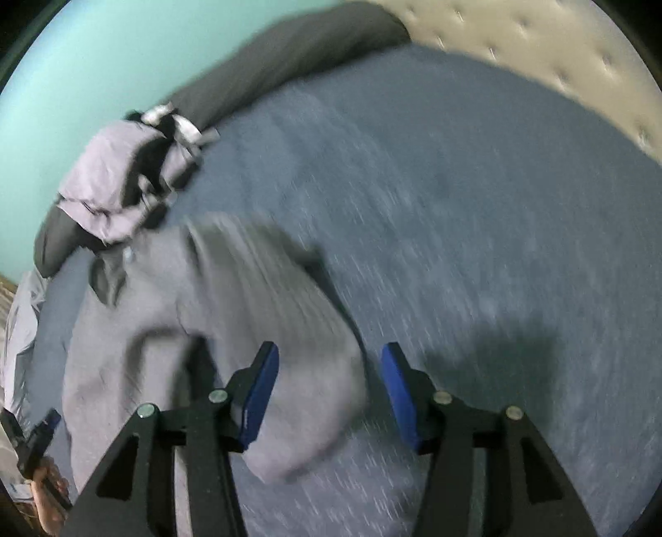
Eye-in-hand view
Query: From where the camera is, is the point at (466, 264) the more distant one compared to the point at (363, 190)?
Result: no
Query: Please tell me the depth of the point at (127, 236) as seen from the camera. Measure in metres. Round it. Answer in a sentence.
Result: The point at (127, 236) appears at a camera distance of 0.39m.
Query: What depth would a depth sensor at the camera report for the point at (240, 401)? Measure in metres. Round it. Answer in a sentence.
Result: The point at (240, 401) lies at roughly 0.08m from the camera.
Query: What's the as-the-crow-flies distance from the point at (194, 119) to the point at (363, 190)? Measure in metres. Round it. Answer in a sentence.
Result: A string stretched from the point at (194, 119) to the point at (363, 190) would measure 0.64m.
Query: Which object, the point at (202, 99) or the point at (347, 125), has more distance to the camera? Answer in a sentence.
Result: Between the point at (202, 99) and the point at (347, 125), the greater distance from the camera belongs to the point at (202, 99).
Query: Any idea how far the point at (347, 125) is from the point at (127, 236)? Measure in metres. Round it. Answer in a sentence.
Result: distance from the point at (347, 125) to the point at (127, 236) is roughly 0.48m
